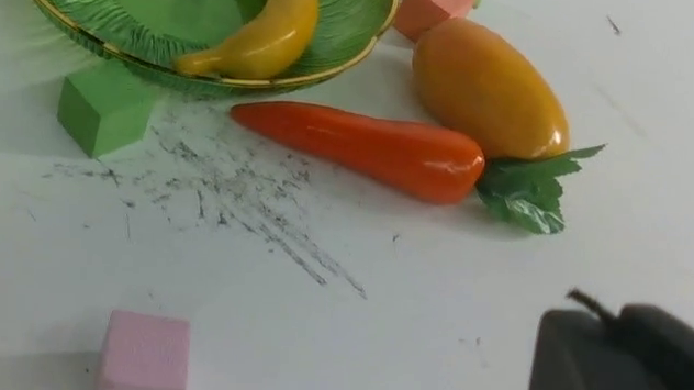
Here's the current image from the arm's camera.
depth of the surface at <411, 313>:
51.0 cm
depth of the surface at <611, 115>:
66.9 cm
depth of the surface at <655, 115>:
68.6 cm
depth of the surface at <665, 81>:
72.0 cm
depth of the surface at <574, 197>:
60.5 cm
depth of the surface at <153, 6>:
60.1 cm
